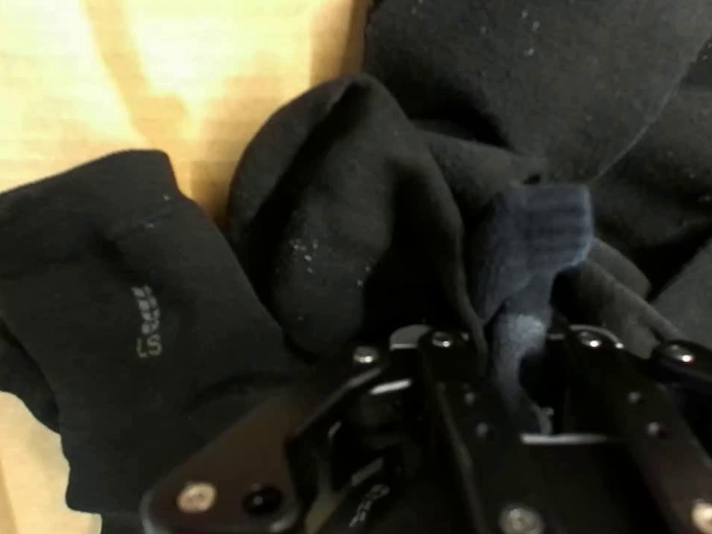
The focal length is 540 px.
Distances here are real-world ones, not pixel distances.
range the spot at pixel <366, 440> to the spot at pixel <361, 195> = 2.5 in.
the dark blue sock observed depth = 5.2 in.
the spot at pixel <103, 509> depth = 7.9 in.
